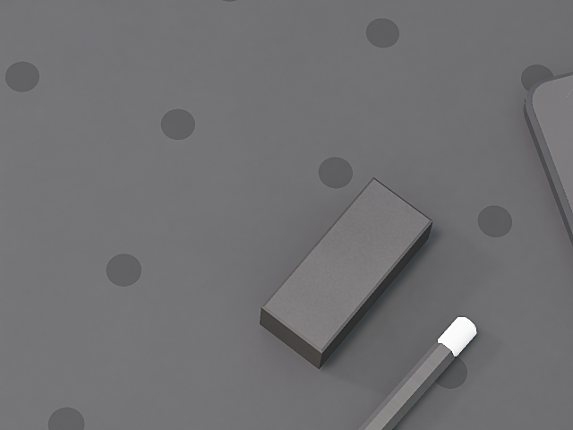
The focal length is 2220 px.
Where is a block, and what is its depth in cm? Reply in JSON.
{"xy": [346, 272], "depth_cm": 69.9}
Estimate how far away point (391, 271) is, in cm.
70.3
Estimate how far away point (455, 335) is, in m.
0.70
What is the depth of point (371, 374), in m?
0.70
